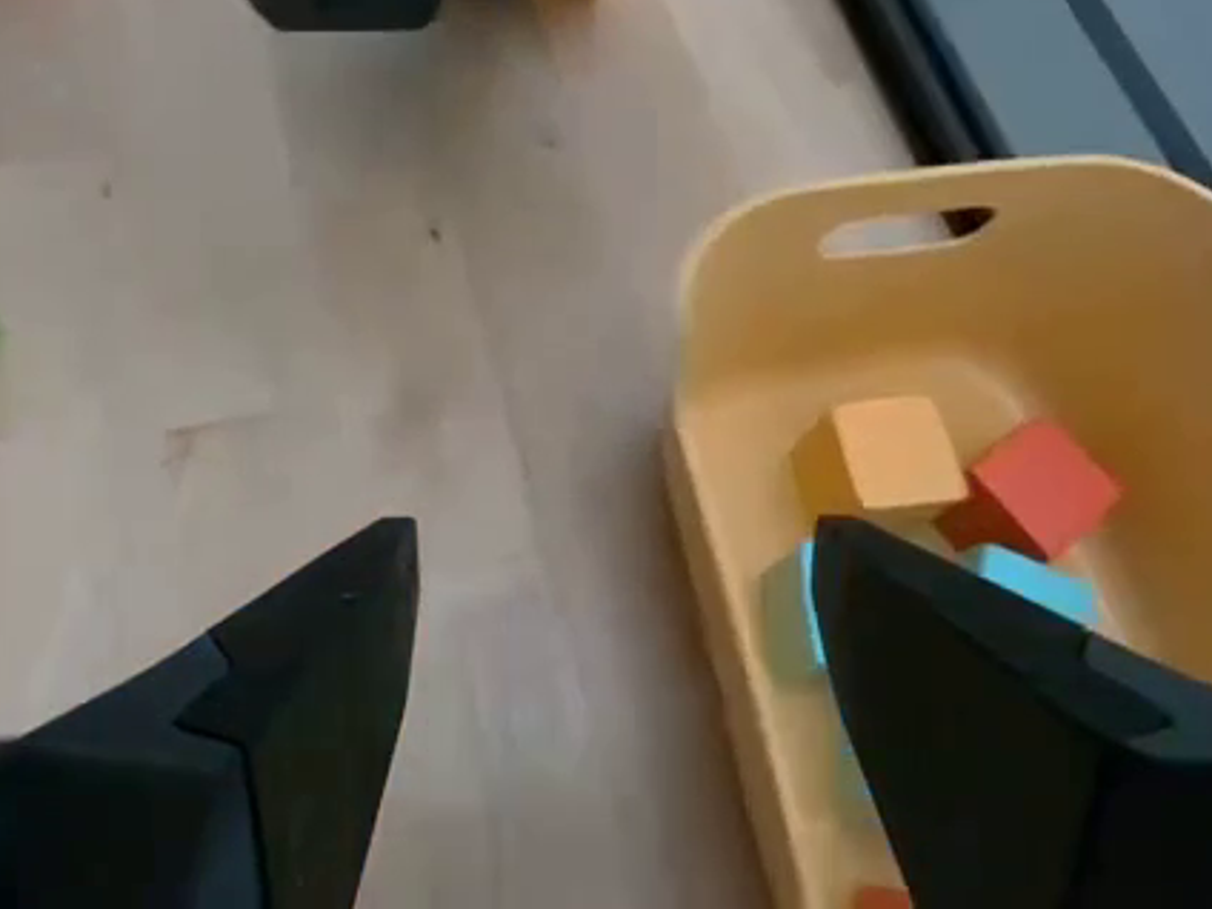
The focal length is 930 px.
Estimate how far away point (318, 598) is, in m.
0.084
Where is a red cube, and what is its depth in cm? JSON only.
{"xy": [1036, 487], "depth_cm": 23.6}
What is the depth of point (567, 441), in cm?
26.4
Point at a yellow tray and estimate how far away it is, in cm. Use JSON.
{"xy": [1093, 255], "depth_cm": 23.8}
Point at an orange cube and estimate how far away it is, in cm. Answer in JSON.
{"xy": [884, 455], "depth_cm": 23.5}
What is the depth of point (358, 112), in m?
0.306
